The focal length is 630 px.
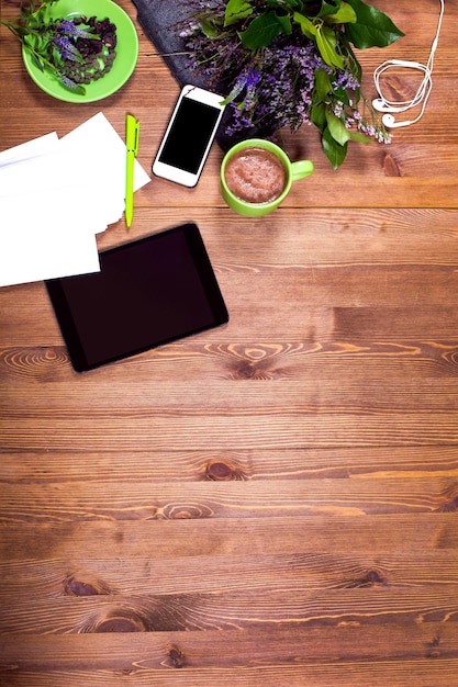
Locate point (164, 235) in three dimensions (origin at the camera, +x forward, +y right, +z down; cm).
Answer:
(104, -11, -18)

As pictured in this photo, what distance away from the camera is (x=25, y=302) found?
41.0 inches

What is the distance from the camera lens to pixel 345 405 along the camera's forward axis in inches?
42.6

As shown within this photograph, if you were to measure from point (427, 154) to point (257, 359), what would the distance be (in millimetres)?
457

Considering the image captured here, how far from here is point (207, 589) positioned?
107 centimetres

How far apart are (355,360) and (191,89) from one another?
0.52m

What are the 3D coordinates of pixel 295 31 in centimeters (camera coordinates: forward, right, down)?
(91, 10, -45)

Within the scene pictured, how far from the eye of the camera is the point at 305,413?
3.53 feet

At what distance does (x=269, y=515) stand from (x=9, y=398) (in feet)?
1.57

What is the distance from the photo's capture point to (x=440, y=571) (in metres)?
1.10

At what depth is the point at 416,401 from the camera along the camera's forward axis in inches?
42.9

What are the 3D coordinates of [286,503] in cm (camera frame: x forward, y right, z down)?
(108, 10, 27)

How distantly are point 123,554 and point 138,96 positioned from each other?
77 cm

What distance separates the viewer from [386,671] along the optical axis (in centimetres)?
110

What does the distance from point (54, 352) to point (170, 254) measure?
253 mm

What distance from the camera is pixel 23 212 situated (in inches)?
40.3

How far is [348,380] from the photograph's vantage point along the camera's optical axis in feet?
3.55

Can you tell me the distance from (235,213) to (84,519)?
57 centimetres
